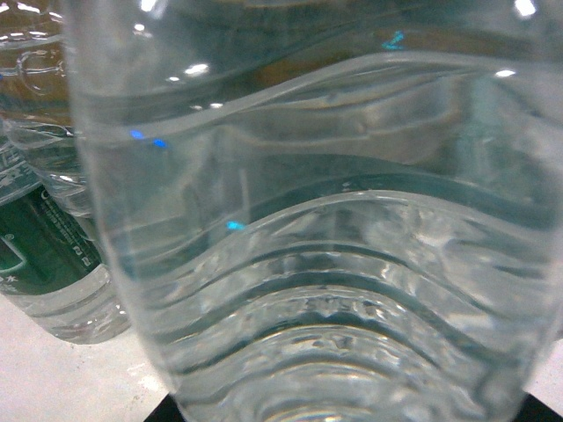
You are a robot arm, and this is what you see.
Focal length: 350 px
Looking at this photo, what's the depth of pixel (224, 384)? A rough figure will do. It's 7 cm away.
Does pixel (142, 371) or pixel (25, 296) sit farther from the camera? It would be pixel (142, 371).
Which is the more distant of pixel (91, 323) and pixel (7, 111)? Pixel (91, 323) lies farther out.
